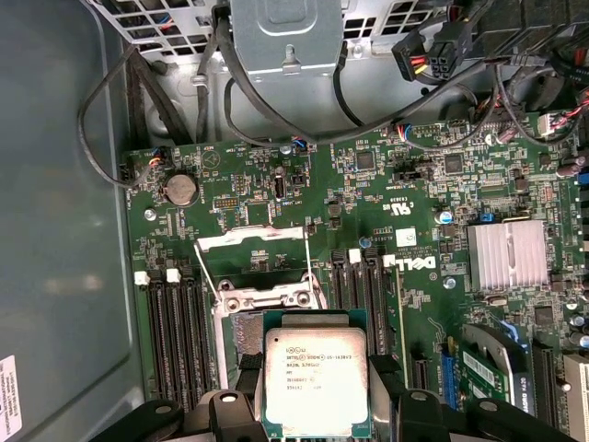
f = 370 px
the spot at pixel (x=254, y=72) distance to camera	6.3 inches
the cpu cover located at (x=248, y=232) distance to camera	9.6 inches
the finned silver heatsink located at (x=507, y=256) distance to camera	9.0 inches
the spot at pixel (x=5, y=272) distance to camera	5.7 inches
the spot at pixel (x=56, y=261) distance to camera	6.9 inches
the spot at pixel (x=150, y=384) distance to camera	9.6 inches
